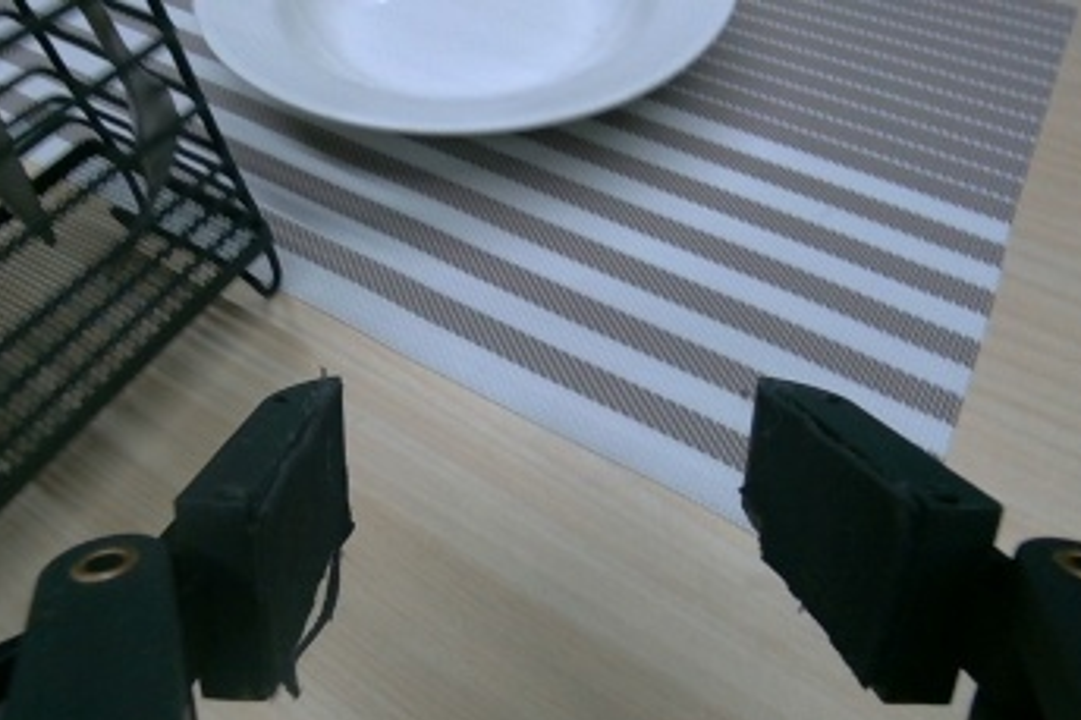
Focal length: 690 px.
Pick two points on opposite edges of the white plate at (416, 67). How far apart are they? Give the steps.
True size ≈ 15.2 cm
Opposite edges: (230, 67), (683, 67)
Size in the image = 683 − 230 = 453 px
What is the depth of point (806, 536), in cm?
8.6
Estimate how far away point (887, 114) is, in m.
0.264
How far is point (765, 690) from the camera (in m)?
0.160
